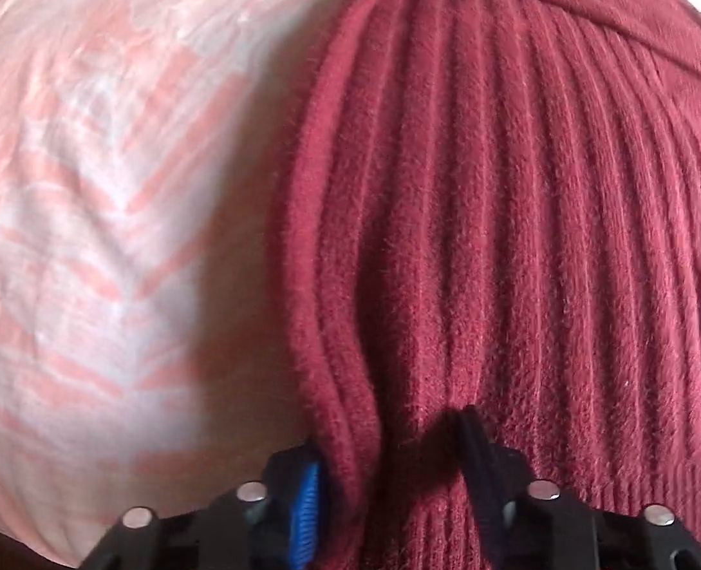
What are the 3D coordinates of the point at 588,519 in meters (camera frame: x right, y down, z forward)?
(0.046, 0.046, 0.058)

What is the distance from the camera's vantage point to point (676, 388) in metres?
0.12

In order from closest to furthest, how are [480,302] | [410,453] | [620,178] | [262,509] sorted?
[262,509]
[410,453]
[480,302]
[620,178]

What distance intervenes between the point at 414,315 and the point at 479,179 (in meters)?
0.07

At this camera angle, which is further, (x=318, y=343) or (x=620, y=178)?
(x=620, y=178)

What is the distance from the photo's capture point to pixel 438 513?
0.10 m

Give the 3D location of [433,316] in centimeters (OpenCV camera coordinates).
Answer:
(2.7, 1.0, 12.7)

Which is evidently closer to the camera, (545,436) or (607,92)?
(545,436)

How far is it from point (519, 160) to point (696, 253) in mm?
115

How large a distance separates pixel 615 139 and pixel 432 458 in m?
0.17

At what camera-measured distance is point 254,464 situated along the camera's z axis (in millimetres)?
121

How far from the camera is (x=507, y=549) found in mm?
61

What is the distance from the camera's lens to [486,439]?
0.10 metres

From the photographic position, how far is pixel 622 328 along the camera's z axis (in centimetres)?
12.9

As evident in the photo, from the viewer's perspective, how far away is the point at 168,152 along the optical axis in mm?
160

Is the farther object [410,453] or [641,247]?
[641,247]

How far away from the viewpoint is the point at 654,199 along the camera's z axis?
152 millimetres

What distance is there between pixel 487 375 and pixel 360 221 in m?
0.07

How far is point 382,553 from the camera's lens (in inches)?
4.00

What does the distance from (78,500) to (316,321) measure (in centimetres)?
11.7

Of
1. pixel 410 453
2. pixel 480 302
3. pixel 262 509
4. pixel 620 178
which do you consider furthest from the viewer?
pixel 620 178

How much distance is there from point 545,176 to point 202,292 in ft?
0.48

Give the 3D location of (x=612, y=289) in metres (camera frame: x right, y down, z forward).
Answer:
(0.106, 0.000, 0.135)
